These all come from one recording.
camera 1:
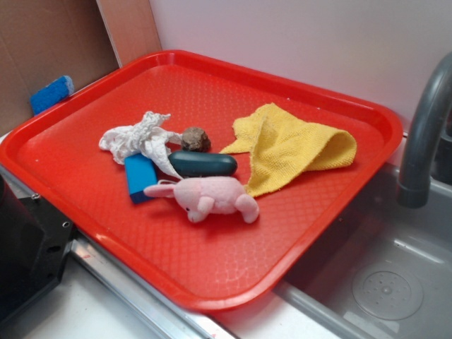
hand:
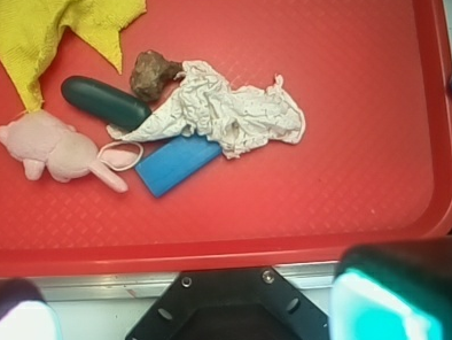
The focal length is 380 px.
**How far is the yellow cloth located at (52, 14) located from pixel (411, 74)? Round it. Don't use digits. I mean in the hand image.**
Twenty-eight centimetres.

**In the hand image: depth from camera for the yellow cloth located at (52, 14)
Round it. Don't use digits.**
Twenty-seven centimetres.

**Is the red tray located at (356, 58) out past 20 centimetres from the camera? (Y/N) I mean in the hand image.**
Y.

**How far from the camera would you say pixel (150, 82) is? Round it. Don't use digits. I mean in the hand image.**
Twenty-six centimetres.

